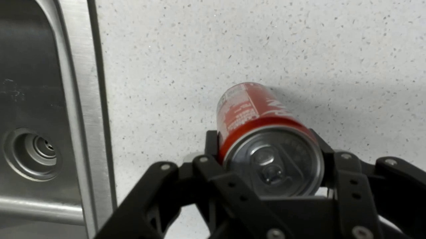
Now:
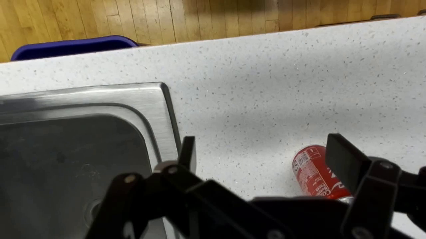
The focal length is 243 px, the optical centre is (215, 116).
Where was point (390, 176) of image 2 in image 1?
on the gripper
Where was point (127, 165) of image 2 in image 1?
[58, 89]
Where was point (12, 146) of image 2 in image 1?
out of view
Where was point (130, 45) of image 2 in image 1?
out of view
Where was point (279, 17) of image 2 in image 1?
out of view
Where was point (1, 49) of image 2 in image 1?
out of view
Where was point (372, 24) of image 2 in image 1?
out of view
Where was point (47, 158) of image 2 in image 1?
out of view
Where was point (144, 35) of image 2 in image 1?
out of view
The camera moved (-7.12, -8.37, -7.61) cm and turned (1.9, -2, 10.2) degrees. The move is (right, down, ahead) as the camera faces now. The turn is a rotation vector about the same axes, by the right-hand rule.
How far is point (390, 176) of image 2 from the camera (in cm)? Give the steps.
Same point in image 1: it moves with the camera, so can't triangulate
Depth ~ 10.2 cm
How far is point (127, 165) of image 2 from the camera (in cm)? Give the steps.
Same point in image 1: (58, 89)
Lens distortion: small
Corrected for the turn = (58, 89) rotated by (-1.9, 2, -10.2) degrees = (68, 124)
Parallax in x = 68 - 127 = -59 px
Pixels from centre = 68 - 215 = -147 px
Depth = (focal length * move right - pixels from centre * move ahead) / parallax = (243 * (-7.12) - (-147) * (-7.61)) / (-59) = (-1730.16 - 1118.67) / (-59) = -2848.83 / (-59) = 48.3 cm
